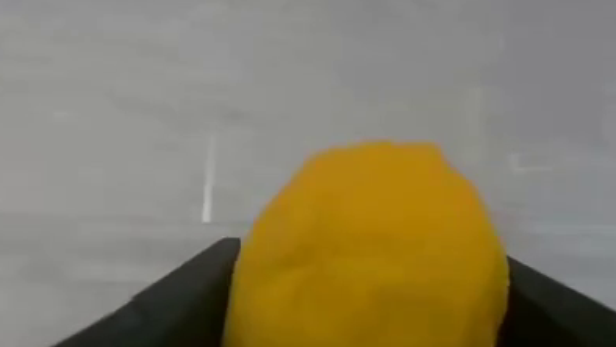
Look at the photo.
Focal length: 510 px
Length of the straight line joining the spot at (x=36, y=49) and the yellow fruit at pixel (x=366, y=283)? No need to be exact. Say it as you would aloud.

Eleven centimetres

Depth-wise, the spot at (x=232, y=235) or the spot at (x=411, y=238): which comes first?

The spot at (x=411, y=238)

At what distance from the camera does the yellow fruit at pixel (x=366, y=283) appear? No need to be exact. Say it as you would aloud.

Seven centimetres

Compute the depth of the spot at (x=585, y=100) in camera coordinates. No need to be exact. Say it as you would aloud.

Thirteen centimetres

